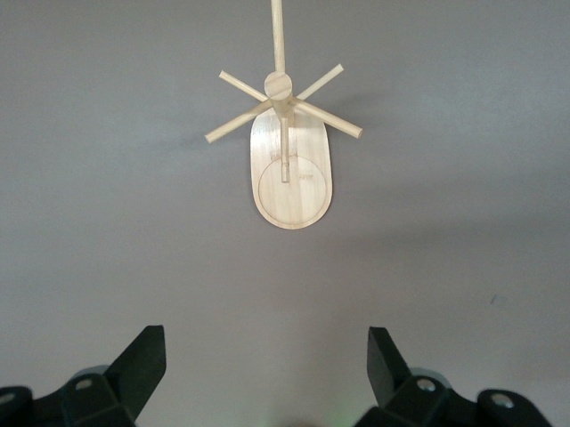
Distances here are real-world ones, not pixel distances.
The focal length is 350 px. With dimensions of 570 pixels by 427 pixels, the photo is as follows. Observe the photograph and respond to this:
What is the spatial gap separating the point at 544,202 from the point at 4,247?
3.237ft

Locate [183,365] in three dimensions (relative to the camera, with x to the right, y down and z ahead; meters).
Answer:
(-0.205, 0.291, 0.676)

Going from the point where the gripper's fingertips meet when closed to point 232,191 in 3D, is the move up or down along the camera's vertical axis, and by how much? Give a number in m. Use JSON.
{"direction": "up", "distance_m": 0.108}

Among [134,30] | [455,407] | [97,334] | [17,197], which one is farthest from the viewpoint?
[97,334]

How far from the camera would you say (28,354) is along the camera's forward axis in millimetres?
679

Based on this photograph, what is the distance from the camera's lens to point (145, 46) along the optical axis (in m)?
0.573

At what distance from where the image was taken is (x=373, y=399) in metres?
0.679

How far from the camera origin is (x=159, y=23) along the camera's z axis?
1.857 feet

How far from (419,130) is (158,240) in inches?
19.70

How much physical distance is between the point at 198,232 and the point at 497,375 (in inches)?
24.98

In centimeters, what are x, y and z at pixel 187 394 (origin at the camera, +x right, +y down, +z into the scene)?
(-20.1, 35.6, 68.8)

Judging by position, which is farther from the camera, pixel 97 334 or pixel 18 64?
pixel 97 334

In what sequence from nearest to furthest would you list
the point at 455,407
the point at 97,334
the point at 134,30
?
the point at 455,407 → the point at 134,30 → the point at 97,334

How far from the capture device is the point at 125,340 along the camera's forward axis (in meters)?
0.669

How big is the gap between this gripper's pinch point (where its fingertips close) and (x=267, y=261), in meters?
0.470

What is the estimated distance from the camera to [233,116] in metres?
0.590

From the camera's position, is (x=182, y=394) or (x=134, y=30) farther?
(x=182, y=394)

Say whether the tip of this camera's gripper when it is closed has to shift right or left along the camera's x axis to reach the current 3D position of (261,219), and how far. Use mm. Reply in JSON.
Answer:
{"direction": "left", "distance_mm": 37}

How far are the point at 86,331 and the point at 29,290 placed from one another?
13.2cm

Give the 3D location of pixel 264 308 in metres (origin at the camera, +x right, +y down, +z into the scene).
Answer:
(-0.045, 0.171, 0.650)

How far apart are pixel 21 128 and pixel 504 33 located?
0.833 meters

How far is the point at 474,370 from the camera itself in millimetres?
662

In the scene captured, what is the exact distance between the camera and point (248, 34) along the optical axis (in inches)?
22.29

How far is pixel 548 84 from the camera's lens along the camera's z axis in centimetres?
56.8

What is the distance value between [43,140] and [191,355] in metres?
0.479

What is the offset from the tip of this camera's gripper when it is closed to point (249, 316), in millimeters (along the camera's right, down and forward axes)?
(-62, 125, 489)

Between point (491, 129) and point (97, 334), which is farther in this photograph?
point (97, 334)
